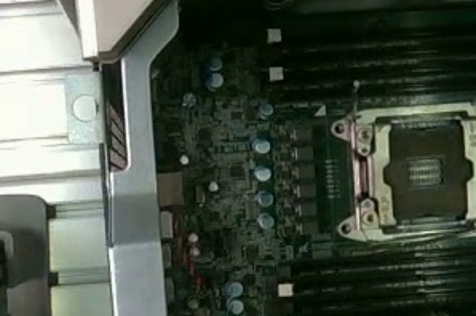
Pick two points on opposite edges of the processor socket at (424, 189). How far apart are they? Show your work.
Physical size: about 7.3 cm
Edges: (419, 107), (428, 237)
Size in the image = sqrt((428 - 419)^2 + (237 - 107)^2) = 130 px
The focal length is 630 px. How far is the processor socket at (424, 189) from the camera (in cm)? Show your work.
Depth = focal length * physical size / size in the image = 630 * 7.3 / 130 = 35.4 cm
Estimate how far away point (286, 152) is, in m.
0.35
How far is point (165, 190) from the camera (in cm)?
31.5
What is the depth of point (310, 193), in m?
0.34
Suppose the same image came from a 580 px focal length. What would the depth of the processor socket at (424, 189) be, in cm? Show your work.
Depth = focal length * physical size / size in the image = 580 * 7.3 / 130 = 32.6 cm
